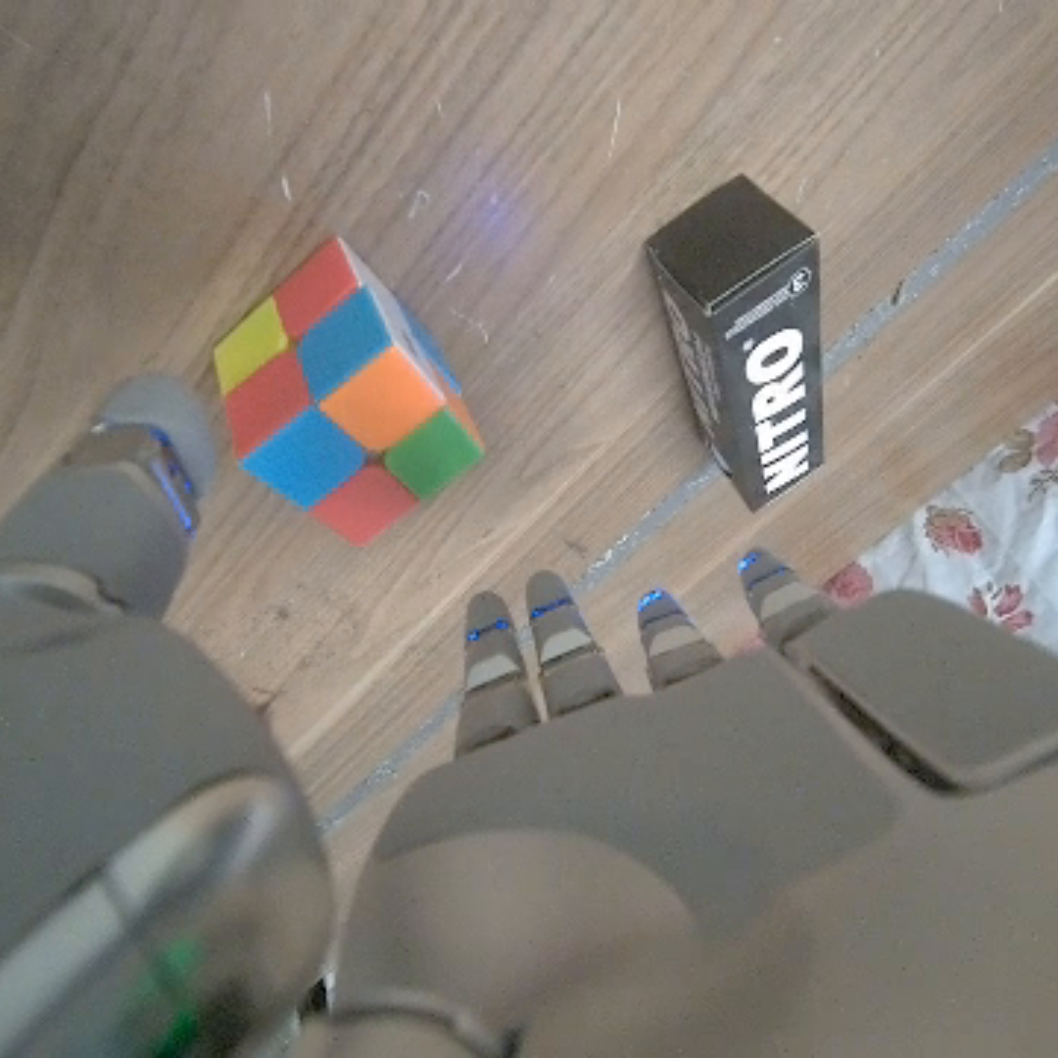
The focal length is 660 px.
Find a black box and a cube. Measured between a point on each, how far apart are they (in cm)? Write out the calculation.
Black box: pixel (733, 254), depth: about 21.5 cm
Cube: pixel (339, 392), depth: about 16.2 cm
Offset in the image plane: about 12.2 cm
Depth offset = 21.5 - 16.2 = 5.3 cm
Distance = sqrt(offset in the image plane^2 + depth offset^2) = sqrt(12.2^2 + 5.3^2) = 13.3 cm
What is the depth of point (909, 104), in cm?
24.1
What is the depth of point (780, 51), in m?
0.205
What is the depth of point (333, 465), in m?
0.177
